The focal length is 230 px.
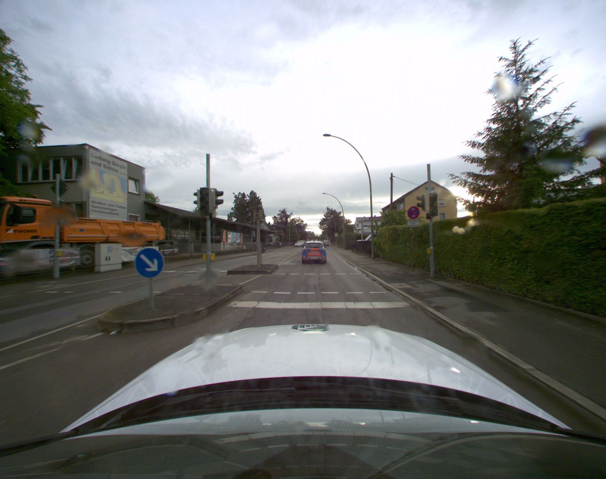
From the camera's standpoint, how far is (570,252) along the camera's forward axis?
409cm

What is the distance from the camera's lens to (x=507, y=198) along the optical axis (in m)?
9.01

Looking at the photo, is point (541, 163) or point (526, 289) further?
point (541, 163)

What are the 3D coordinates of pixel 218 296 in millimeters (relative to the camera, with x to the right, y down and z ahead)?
(-2188, 1427, 5613)

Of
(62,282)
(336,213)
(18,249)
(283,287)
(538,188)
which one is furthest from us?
(336,213)

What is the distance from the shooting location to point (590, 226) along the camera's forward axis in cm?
374

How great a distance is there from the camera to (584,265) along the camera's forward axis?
154 inches

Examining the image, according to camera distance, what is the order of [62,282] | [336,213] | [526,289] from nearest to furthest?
1. [526,289]
2. [62,282]
3. [336,213]

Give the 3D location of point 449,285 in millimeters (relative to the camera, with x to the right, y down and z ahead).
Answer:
(4404, 1452, 7019)

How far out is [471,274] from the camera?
6721 mm

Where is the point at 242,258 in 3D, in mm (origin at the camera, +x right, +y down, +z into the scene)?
(-6439, 2032, 22609)

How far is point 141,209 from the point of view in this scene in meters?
20.6

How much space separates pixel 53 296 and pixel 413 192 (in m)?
46.6

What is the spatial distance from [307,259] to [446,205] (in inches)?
1518

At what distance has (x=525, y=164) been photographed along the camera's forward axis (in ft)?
24.7

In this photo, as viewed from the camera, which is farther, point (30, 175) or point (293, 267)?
point (30, 175)

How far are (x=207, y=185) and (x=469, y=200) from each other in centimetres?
1072

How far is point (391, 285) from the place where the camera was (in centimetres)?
734

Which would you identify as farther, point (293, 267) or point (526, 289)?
point (293, 267)

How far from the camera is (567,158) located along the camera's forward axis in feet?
25.0

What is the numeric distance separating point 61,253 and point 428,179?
14979 millimetres

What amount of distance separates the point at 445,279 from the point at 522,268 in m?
2.94

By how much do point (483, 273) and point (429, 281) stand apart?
161cm
